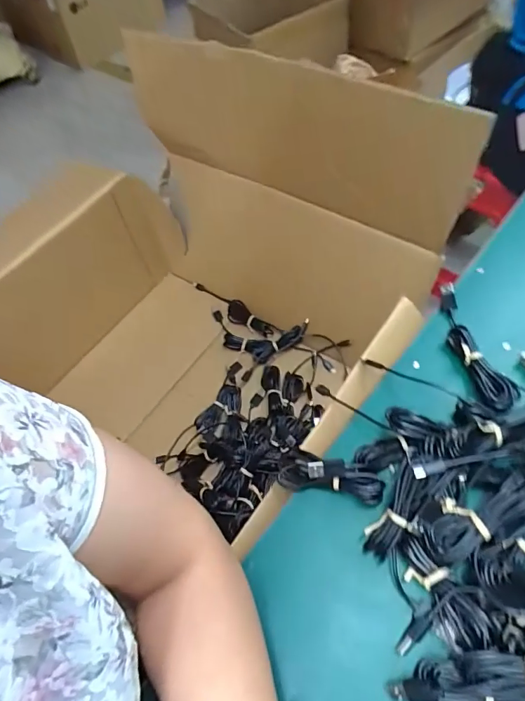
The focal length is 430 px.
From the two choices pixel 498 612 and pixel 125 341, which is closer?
pixel 498 612

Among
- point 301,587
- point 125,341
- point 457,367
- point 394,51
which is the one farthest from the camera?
point 394,51

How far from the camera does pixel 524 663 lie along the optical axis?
0.267 meters

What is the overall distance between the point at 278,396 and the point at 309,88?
1.354 ft

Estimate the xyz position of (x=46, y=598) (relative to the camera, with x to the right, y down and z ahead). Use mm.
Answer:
(-98, 112, 197)

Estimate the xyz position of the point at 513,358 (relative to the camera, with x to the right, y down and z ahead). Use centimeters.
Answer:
(24.8, 0.8, 42.9)

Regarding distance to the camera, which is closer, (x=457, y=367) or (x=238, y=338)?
(x=457, y=367)

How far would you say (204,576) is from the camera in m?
0.303

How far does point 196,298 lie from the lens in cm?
84.6

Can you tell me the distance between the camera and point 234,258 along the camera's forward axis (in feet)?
2.518

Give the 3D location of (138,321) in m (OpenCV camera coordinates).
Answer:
(-0.248, -0.058, 0.868)

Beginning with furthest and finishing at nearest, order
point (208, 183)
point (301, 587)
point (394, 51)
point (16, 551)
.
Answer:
point (394, 51) → point (208, 183) → point (301, 587) → point (16, 551)

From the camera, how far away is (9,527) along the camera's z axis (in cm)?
18.7

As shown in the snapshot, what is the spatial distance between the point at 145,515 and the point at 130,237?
618 millimetres

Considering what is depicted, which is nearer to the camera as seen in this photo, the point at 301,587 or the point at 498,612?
the point at 498,612

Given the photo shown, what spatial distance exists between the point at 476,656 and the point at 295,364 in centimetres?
48.8

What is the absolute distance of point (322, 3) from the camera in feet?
4.114

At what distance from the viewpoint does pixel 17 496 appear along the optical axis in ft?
0.618

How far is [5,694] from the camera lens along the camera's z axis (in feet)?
0.604

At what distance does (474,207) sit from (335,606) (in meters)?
0.901

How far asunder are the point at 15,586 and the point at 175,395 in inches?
21.91

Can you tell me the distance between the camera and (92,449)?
0.254 m

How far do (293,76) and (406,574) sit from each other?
0.509 metres
